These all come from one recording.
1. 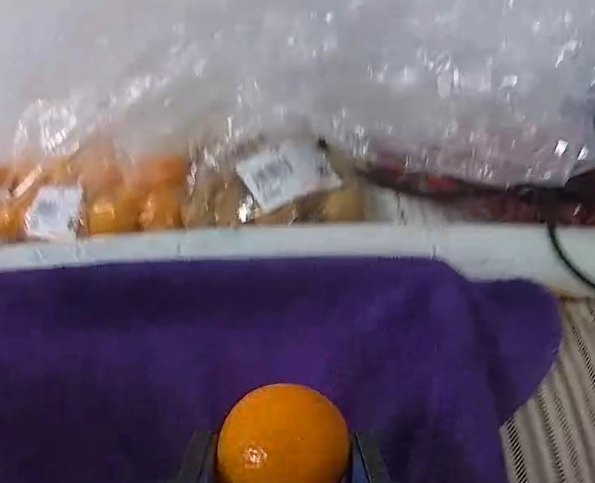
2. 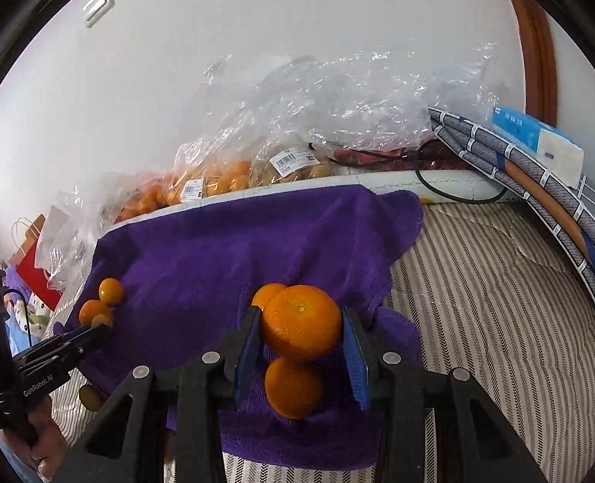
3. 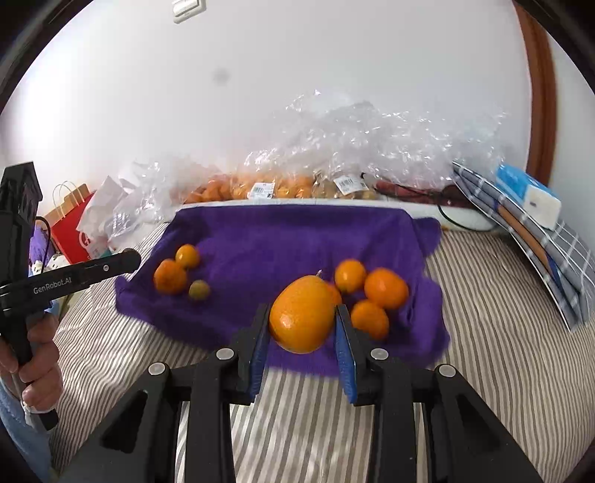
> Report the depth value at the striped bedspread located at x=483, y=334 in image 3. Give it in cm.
16.1 cm
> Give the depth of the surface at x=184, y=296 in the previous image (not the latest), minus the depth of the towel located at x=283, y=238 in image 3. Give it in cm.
-11.4 cm
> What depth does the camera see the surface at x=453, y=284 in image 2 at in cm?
15.1 cm
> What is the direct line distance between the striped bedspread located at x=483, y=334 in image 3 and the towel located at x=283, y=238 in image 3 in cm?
27.5 cm
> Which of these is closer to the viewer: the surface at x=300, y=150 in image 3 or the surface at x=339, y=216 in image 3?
the surface at x=339, y=216 in image 3
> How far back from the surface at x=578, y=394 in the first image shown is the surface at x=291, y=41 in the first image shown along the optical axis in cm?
12.1 cm
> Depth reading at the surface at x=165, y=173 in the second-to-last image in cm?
40.5 cm
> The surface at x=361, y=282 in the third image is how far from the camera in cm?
21.3 cm
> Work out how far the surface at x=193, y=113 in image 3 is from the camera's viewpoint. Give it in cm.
42.1 cm
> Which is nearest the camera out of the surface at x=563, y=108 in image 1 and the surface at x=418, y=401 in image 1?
the surface at x=418, y=401 in image 1
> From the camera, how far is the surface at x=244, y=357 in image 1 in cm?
20.7 cm
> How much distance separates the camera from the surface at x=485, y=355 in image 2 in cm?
10.3 cm
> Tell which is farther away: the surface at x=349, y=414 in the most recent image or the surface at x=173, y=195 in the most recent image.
the surface at x=173, y=195 in the most recent image
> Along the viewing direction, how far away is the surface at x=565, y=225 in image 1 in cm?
23.5 cm
